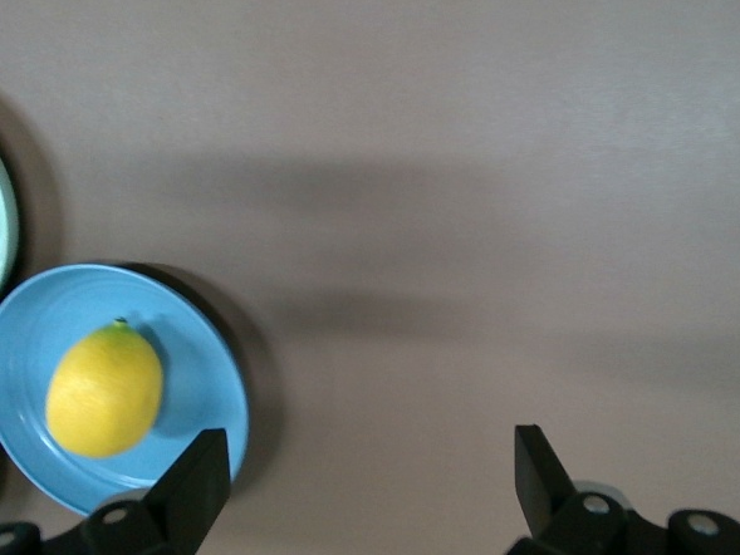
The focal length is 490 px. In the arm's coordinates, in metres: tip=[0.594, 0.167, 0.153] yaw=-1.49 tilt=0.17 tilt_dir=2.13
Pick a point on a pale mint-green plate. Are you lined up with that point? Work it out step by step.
Pale mint-green plate: pixel (9, 219)
Where the gripper would land: (422, 299)
Offset right in the image ≈ -0.279 m
Offset up in the image ≈ 0.054 m
Image right, in the arm's axes = (cos(yaw), sin(yaw)) = (cos(-1.49), sin(-1.49)) = (0.081, -0.997)
Image up, in the arm's axes = (-sin(yaw), cos(yaw)) = (0.997, 0.081)
Move = offset right · image right + offset up · image up = -0.279 · (0.081, -0.997) + 0.054 · (0.997, 0.081) = (0.031, 0.283) m
Goal = tip + move = (0.594, 0.167) + (0.031, 0.283) = (0.625, 0.450) m
Length of the move = √(0.031² + 0.283²) = 0.285 m
Lined up (within 0.02 m)? 0.285 ≥ 0.02, so no
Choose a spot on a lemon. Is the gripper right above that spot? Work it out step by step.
Lemon: pixel (104, 392)
Where the gripper would land: (422, 299)
Offset right in the image ≈ -0.189 m
Offset up in the image ≈ -0.048 m
Image right, in the arm's axes = (cos(yaw), sin(yaw)) = (cos(-1.49), sin(-1.49)) = (0.081, -0.997)
Image up, in the arm's axes = (-sin(yaw), cos(yaw)) = (0.997, 0.081)
Move = offset right · image right + offset up · image up = -0.189 · (0.081, -0.997) + (-0.048) · (0.997, 0.081) = (-0.063, 0.185) m
Goal = tip + move = (0.594, 0.167) + (-0.063, 0.185) = (0.531, 0.352) m
Length of the move = √((-0.063)² + 0.185²) = 0.195 m
Lined up (within 0.02 m)? 0.195 ≥ 0.02, so no
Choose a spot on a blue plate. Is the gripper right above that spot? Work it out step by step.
Blue plate: pixel (65, 303)
Where the gripper would land: (422, 299)
Offset right in the image ≈ -0.257 m
Offset up in the image ≈ -0.008 m
Image right, in the arm's axes = (cos(yaw), sin(yaw)) = (cos(-1.49), sin(-1.49)) = (0.081, -0.997)
Image up, in the arm's axes = (-sin(yaw), cos(yaw)) = (0.997, 0.081)
Move = offset right · image right + offset up · image up = -0.257 · (0.081, -0.997) + (-0.008) · (0.997, 0.081) = (-0.029, 0.256) m
Goal = tip + move = (0.594, 0.167) + (-0.029, 0.256) = (0.565, 0.423) m
Length of the move = √((-0.029)² + 0.256²) = 0.258 m
Lined up (within 0.02 m)? 0.258 ≥ 0.02, so no
